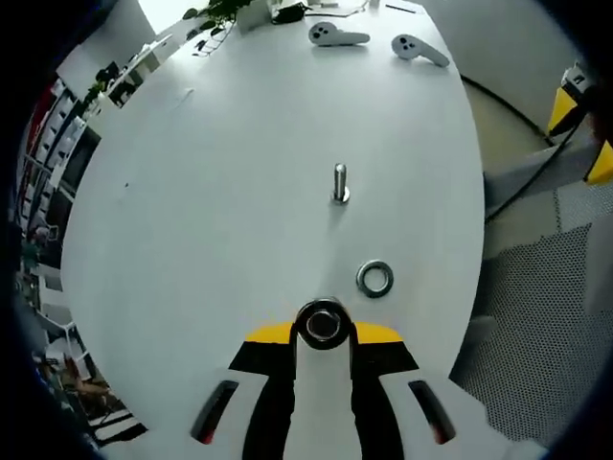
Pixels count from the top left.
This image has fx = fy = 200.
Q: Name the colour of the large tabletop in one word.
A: White
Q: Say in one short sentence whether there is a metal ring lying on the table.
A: Yes, a metal ring is lying on the table.
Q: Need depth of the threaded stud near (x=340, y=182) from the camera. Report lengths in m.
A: 0.168
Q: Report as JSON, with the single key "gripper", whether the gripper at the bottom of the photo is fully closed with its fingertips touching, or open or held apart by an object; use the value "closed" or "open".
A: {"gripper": "open"}
